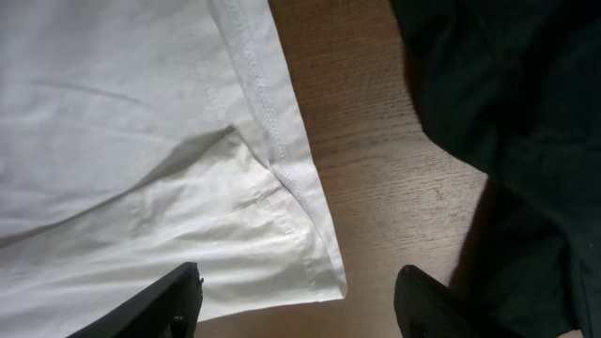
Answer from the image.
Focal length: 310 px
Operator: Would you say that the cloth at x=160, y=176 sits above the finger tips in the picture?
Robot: yes
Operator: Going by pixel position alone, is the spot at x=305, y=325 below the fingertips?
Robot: yes
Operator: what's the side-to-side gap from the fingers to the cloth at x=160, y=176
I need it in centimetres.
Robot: left: 9.0 centimetres
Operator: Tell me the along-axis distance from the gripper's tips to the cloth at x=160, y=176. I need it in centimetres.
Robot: roughly 10.4 centimetres
